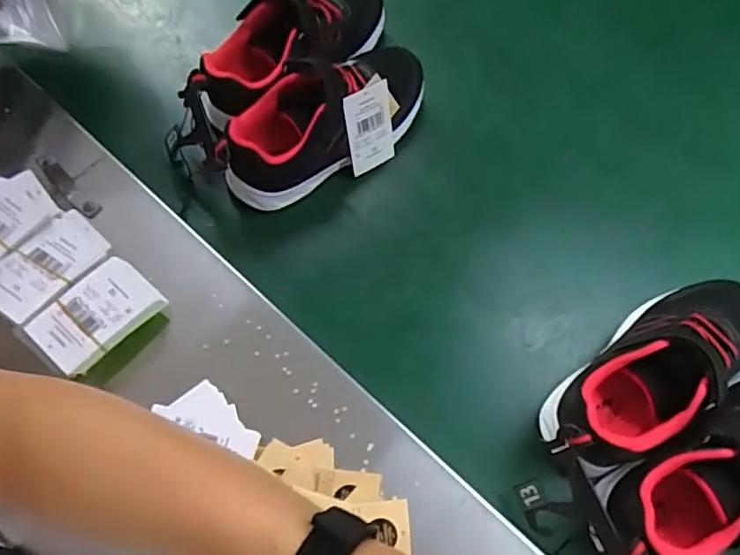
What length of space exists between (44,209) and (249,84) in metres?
0.20

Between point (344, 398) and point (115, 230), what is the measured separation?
0.24 m

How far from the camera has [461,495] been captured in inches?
16.61

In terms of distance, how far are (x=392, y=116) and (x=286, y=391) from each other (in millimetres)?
261

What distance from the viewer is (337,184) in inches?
21.19

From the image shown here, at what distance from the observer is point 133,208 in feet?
1.64

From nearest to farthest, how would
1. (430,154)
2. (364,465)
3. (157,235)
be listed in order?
(364,465) → (157,235) → (430,154)

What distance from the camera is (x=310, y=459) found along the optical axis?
1.357ft

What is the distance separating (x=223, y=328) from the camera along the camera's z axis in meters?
0.46

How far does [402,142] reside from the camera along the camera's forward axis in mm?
551

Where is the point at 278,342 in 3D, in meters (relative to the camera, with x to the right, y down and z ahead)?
(-0.073, 0.051, 0.458)

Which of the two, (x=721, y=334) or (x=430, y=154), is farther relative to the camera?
(x=430, y=154)

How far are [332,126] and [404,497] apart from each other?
0.30m

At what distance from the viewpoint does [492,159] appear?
1.783 feet

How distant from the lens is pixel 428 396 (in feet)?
1.65

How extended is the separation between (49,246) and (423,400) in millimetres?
324

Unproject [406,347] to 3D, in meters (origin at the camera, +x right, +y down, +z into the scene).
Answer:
(0.032, 0.061, 0.502)

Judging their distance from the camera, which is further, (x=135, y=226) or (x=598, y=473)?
(x=135, y=226)

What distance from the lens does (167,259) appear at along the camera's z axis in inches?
19.04

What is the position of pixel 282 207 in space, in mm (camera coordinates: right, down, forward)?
(-79, -64, 527)

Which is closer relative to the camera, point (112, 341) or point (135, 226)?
point (112, 341)

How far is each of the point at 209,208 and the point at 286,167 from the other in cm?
9.1

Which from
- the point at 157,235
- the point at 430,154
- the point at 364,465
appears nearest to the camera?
the point at 364,465
